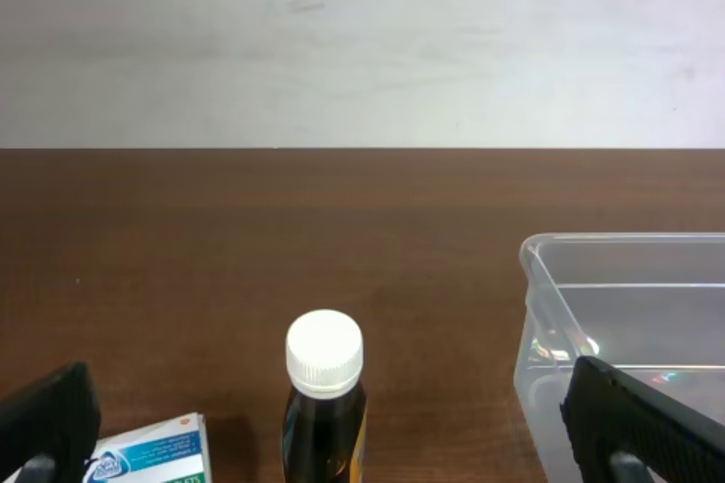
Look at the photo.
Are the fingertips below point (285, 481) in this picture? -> No.
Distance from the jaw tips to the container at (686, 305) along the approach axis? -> 15.9 centimetres.
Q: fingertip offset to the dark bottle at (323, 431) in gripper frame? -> Left 0.4 centimetres, then down 8.6 centimetres, then forward 6.1 centimetres.
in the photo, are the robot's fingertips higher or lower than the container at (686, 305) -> Lower.
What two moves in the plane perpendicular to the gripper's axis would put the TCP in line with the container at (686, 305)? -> Right 20.5 centimetres, then down 9.9 centimetres.
